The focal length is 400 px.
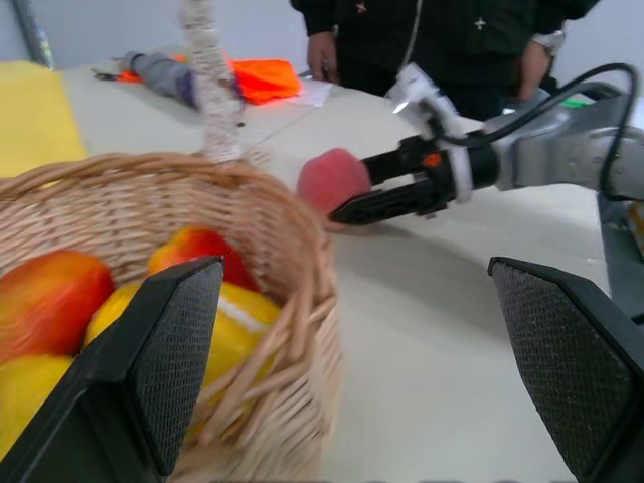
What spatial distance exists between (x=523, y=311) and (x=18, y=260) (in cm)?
25.6

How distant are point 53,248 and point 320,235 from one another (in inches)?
6.82

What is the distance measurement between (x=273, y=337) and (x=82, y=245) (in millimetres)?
190

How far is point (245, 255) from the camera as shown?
0.25 meters

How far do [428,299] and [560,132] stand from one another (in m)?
0.16

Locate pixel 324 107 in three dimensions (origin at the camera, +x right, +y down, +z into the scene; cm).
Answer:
(0.4, -23.0, 67.2)

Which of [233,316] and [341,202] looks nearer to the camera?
[233,316]

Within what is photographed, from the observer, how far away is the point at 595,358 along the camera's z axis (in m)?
0.06

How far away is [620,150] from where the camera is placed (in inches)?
10.49

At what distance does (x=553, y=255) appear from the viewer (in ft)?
1.18

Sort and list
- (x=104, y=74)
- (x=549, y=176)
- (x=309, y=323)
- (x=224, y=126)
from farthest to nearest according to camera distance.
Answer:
(x=104, y=74) → (x=549, y=176) → (x=224, y=126) → (x=309, y=323)

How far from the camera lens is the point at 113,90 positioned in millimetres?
613

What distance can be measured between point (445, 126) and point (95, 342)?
29.0cm

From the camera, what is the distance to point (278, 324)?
13.0 cm

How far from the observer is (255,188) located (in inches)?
8.70

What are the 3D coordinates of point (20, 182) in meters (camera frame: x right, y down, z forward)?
(-0.165, -0.033, 0.215)

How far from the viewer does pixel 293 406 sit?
131 mm

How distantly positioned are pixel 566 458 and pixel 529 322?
2.6 cm

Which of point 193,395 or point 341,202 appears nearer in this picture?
point 193,395

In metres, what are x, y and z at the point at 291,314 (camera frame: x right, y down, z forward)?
(-0.011, 0.025, 0.136)

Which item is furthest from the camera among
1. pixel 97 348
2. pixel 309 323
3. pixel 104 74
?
pixel 104 74

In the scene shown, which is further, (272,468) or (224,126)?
(224,126)

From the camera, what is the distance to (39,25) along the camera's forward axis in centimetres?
80.7
